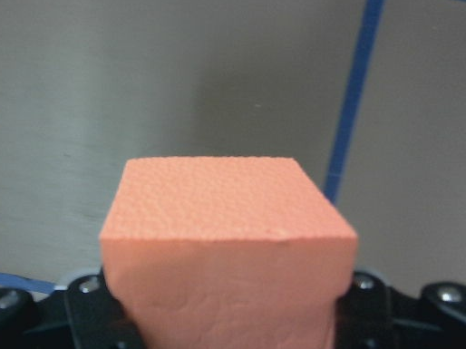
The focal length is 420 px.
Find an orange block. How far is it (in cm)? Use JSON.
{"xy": [228, 255], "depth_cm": 9.9}
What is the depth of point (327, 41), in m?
0.242
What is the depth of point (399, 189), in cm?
26.2
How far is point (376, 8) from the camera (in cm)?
23.5
